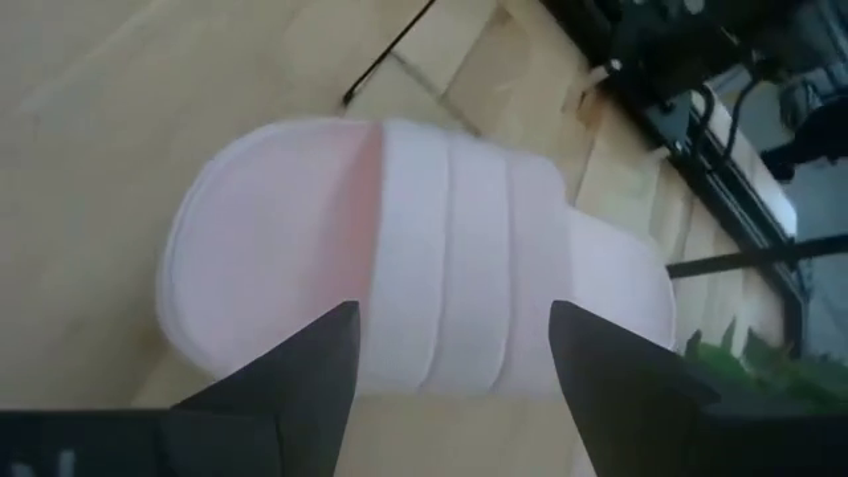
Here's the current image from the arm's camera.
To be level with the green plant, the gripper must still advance 0.124 m.
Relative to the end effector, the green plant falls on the right.
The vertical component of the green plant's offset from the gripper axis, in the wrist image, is 0.119 m down.
